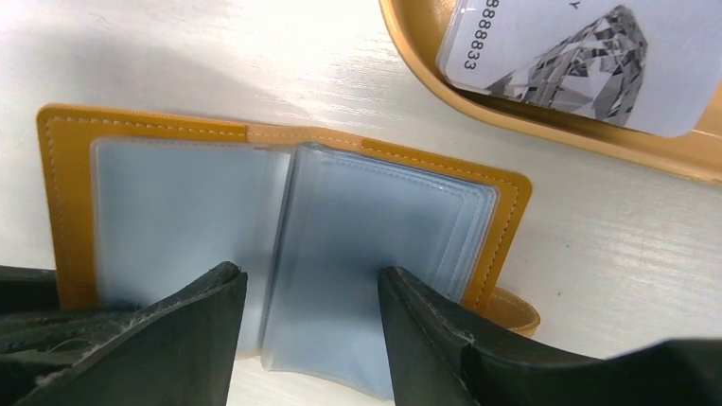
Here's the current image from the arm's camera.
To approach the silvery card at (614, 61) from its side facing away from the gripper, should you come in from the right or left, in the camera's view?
Right
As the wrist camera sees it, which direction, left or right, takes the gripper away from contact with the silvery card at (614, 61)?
Left
